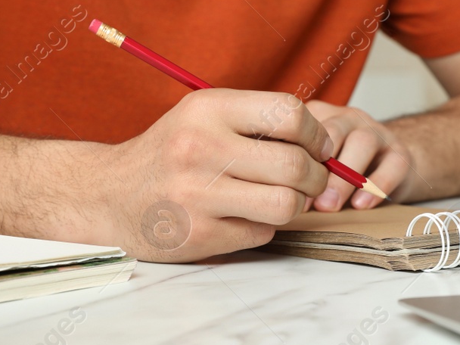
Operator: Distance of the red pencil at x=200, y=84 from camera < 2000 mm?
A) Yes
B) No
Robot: A
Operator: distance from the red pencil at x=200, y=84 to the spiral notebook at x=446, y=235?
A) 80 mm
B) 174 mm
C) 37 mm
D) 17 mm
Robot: B
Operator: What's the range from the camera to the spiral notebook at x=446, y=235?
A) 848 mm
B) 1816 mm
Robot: A
